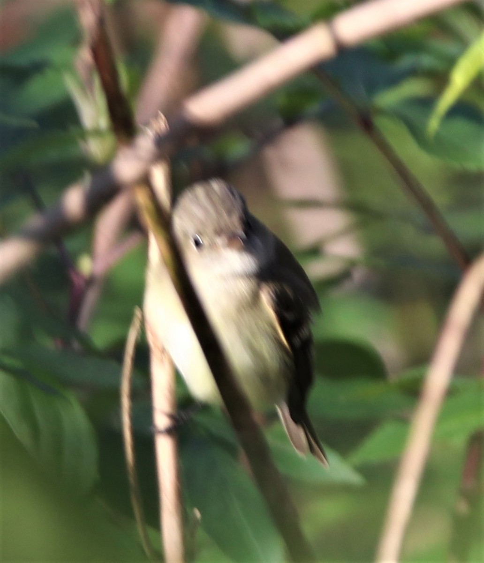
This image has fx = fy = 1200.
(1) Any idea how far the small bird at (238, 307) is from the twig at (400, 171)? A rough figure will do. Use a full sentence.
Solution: The distance separating the small bird at (238, 307) and the twig at (400, 171) is roughly 73 millimeters.
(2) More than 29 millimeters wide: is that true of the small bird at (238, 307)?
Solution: Yep.
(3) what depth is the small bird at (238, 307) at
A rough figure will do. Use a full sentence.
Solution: In camera coordinates, the small bird at (238, 307) has a depth of 420 millimeters.
